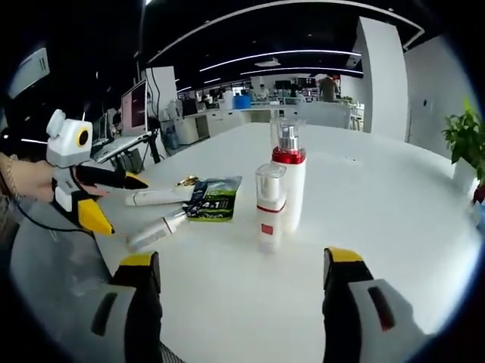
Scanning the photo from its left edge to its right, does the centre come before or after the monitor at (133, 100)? after
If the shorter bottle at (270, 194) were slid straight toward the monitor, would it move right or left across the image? left
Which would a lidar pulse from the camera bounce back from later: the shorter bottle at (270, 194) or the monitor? the monitor
